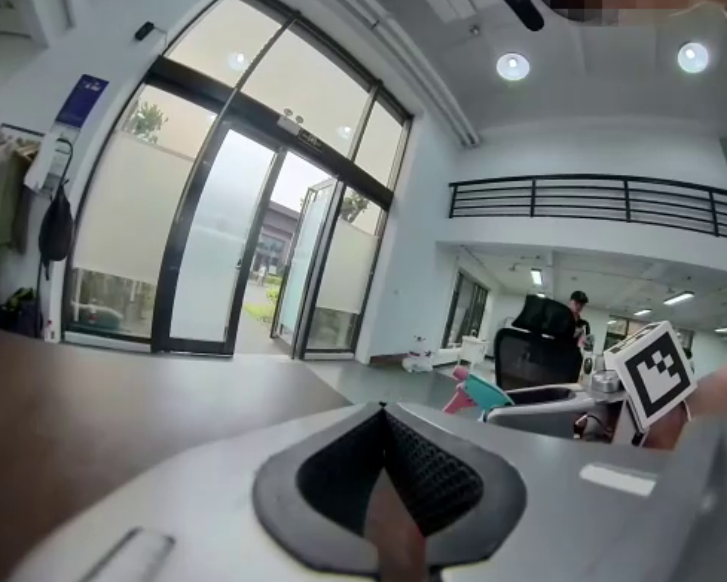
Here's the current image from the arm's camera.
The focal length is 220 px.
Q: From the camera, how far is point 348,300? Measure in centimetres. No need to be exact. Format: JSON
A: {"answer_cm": 321}
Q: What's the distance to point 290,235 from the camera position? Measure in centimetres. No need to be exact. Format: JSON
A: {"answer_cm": 296}
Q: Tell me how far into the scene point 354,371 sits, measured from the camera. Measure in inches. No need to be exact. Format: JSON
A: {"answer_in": 112}
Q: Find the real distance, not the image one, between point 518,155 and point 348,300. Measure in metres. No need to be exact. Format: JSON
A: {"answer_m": 3.98}
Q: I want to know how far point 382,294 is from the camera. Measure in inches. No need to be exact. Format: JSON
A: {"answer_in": 129}
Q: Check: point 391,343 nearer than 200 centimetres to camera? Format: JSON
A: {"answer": false}
